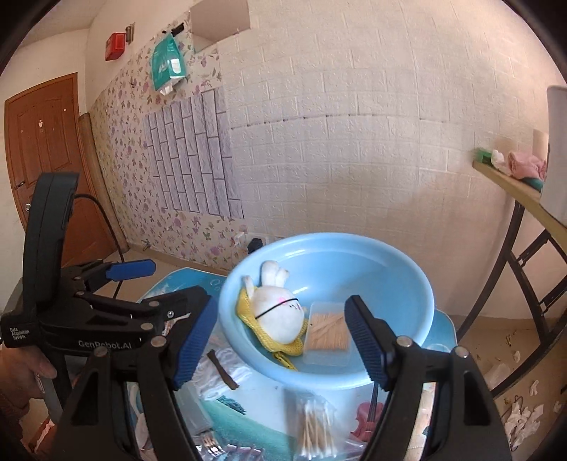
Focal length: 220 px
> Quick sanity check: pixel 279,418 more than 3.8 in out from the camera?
Yes.
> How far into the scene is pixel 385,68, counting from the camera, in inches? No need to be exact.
17
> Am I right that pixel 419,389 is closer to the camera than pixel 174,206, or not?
Yes.
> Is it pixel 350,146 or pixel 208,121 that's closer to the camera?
pixel 350,146
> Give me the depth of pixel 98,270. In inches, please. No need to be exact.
6
